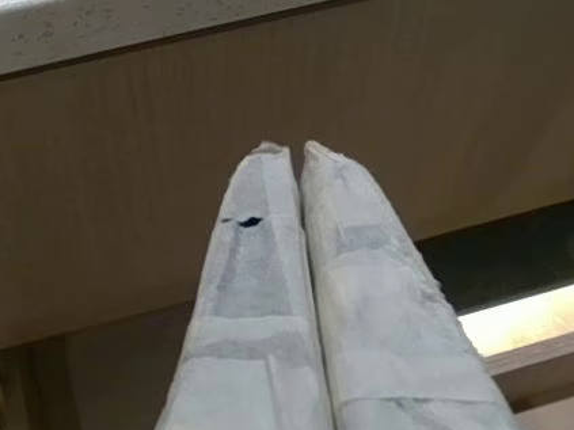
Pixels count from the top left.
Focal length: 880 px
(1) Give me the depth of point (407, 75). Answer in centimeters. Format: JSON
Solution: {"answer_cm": 56.8}
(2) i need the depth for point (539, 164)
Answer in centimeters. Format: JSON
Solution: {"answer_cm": 75.1}
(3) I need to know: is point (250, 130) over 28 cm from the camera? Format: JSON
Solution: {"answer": true}
